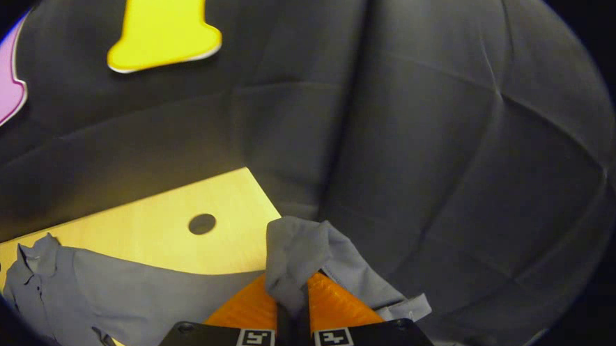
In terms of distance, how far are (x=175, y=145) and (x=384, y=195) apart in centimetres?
47.1

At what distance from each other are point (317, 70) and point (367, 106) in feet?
0.47

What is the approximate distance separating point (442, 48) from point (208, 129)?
0.50 m

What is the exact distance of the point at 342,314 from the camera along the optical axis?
0.275ft

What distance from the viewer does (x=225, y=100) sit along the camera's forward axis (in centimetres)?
35.8

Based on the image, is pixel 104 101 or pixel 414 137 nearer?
pixel 104 101

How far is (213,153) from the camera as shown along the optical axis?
45.6 centimetres

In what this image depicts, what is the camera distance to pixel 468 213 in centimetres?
38.5

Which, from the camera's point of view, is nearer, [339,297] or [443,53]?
[339,297]

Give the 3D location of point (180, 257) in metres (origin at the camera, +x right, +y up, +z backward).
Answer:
(-0.259, -0.199, -0.375)

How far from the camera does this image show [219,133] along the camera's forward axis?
418 millimetres

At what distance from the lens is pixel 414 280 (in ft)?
1.64

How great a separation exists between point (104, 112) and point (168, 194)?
1.109 feet

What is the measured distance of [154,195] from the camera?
0.46m

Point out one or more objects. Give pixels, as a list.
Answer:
- sleeve (299, 250)

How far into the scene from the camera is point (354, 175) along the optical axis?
0.54m

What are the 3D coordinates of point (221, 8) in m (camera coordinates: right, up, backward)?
(-0.123, 0.286, -0.230)

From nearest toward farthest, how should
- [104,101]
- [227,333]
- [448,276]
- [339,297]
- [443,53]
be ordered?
[227,333] → [339,297] → [104,101] → [443,53] → [448,276]
